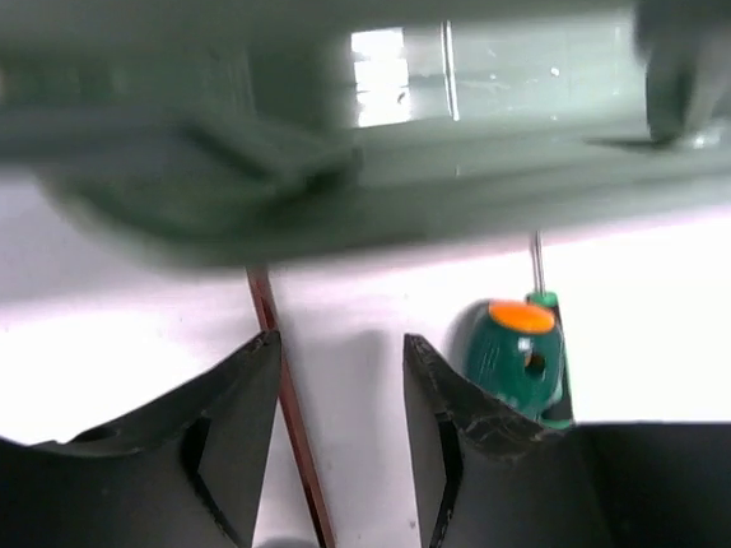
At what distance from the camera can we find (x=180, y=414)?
80mm

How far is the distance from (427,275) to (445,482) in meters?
0.10

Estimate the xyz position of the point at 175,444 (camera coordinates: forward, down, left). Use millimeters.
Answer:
(74, 25, 28)

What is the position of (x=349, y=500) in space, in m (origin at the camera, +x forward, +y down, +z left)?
(0.200, 0.091, 0.006)

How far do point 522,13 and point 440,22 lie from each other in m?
0.03

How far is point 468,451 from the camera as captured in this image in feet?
0.22

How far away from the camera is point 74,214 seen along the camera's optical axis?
15.8cm

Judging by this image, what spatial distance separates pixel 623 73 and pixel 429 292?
0.334 feet

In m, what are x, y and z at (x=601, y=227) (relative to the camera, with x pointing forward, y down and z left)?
(0.188, -0.017, -0.089)

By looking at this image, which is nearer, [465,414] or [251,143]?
[465,414]

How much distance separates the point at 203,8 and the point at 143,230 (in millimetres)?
71

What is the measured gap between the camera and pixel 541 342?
167 millimetres

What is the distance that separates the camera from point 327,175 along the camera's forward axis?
0.17m

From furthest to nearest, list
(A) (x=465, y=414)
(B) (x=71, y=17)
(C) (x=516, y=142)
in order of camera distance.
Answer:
1. (C) (x=516, y=142)
2. (B) (x=71, y=17)
3. (A) (x=465, y=414)

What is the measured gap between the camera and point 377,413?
0.631ft

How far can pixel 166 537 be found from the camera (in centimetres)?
7.2

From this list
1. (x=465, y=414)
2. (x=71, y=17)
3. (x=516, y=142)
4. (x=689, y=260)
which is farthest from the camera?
(x=689, y=260)

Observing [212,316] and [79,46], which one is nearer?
[79,46]

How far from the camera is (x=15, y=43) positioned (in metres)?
0.14

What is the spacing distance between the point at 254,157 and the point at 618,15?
0.429 ft

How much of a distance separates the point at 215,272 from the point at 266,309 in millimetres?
22

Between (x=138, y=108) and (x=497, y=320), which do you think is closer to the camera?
(x=138, y=108)

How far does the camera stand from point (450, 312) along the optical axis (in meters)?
0.19
